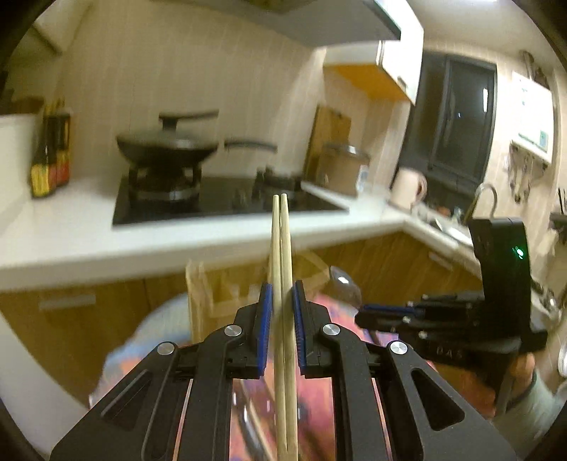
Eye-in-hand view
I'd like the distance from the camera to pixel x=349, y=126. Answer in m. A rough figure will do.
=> about 1.26 m
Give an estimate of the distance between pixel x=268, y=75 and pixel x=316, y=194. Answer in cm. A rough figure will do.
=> about 62 cm
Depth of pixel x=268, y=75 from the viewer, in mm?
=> about 817 mm
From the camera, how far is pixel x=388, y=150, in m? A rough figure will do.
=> about 1.34 m
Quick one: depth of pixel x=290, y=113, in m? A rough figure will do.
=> about 0.99 m
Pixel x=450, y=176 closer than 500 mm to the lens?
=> no
